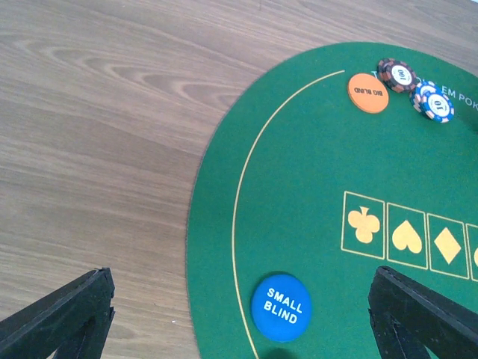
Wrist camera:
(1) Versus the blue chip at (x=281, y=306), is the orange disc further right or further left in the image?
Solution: right
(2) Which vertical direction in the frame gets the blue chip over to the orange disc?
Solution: up
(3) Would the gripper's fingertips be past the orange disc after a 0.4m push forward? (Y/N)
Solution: Y.
